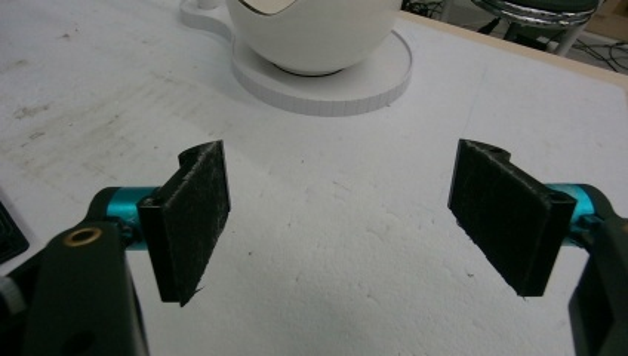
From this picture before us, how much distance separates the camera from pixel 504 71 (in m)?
0.314

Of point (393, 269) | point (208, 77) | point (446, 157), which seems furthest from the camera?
point (208, 77)

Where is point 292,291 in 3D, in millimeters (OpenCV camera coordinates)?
(-11, 57, 162)

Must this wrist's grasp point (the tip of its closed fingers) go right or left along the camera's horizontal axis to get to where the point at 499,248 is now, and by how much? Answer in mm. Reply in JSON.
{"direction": "right", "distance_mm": 42}

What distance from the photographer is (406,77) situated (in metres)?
0.274

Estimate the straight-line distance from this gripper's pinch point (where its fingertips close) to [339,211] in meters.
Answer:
0.085

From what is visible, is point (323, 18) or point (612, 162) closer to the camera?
point (323, 18)

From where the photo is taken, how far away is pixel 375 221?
0.631 ft

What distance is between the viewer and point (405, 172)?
220mm

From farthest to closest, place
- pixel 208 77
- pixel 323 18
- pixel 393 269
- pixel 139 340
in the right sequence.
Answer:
pixel 208 77 > pixel 323 18 > pixel 393 269 > pixel 139 340

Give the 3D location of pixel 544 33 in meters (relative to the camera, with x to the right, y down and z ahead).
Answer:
(1.217, -0.760, 1.686)

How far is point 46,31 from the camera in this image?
0.311 m

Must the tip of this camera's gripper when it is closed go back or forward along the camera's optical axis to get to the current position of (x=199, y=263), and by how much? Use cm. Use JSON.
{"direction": "back", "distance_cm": 2.6}

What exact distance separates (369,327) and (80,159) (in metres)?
0.206

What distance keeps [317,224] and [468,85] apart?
209mm

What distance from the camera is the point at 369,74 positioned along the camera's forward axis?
0.273 meters

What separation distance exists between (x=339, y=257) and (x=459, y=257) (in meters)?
0.068

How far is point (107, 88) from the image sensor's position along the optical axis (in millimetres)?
260

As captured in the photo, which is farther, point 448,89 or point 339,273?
point 448,89

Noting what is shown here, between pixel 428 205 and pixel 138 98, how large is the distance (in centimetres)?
23.2

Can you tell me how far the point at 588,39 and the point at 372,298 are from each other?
260.1 centimetres

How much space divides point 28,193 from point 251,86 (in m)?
0.162

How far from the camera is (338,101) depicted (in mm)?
247

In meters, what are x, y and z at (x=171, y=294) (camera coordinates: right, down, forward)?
(-0.034, 0.027, 0.075)

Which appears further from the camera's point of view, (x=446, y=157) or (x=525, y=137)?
(x=525, y=137)

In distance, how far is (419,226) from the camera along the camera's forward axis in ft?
0.630

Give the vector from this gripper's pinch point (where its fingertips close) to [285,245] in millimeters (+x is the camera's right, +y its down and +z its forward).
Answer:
(-25, 31, 66)
